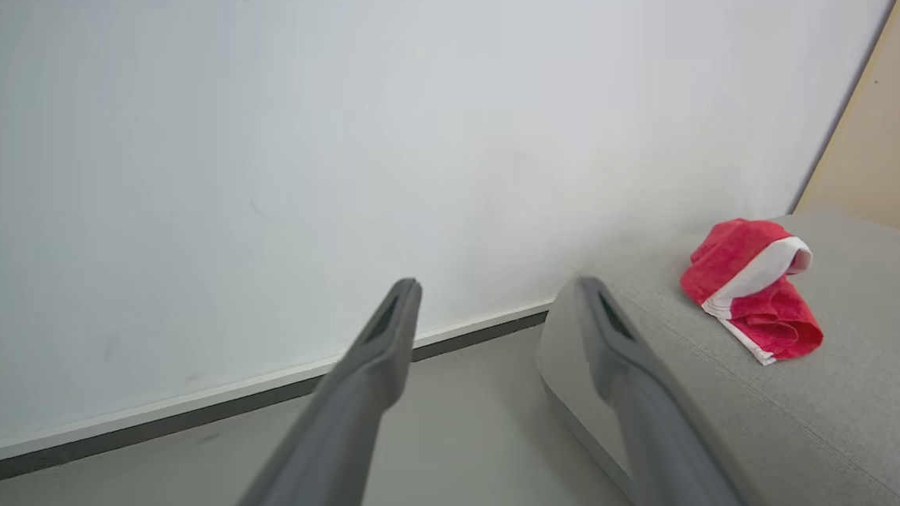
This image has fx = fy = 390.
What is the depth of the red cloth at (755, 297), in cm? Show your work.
Real span ≈ 13.2 cm
Edge pixels: (727, 328), (804, 244)
Span in pixels = √((804 - 727)² + (328 - 244)²) = 114 px
Depth = focal length × real span / span in pixels = 390 × 13.2 / 114 = 45.2 cm
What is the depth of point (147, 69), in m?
0.398
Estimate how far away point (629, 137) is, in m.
0.841
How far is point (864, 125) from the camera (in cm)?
117.6
